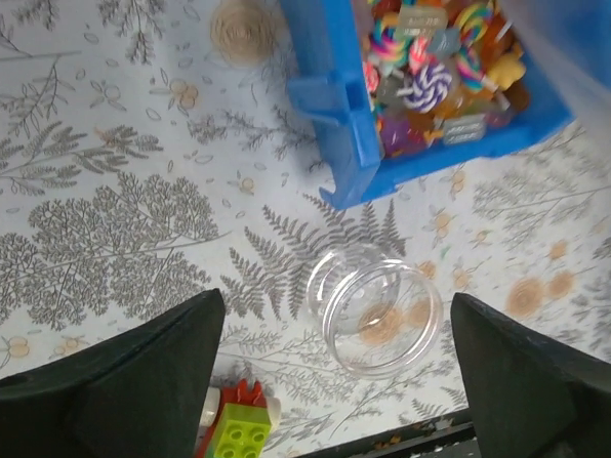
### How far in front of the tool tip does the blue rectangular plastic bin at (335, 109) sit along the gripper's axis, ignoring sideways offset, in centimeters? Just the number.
9.3

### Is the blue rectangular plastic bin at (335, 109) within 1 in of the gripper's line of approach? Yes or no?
Yes

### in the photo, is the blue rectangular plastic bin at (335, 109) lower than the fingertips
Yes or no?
No

